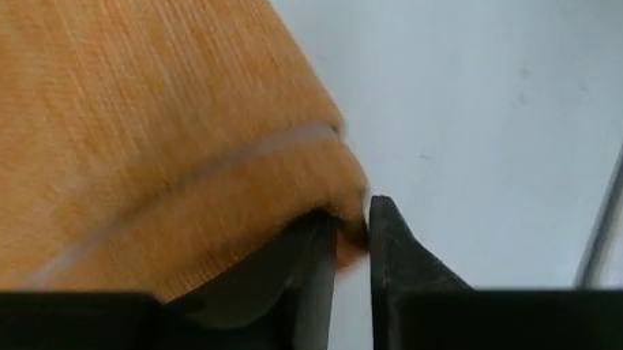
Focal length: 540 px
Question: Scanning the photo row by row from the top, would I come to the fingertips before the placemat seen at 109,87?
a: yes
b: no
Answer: b

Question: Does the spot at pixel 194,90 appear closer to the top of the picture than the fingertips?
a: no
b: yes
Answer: b

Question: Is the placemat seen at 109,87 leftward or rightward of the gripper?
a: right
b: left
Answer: b

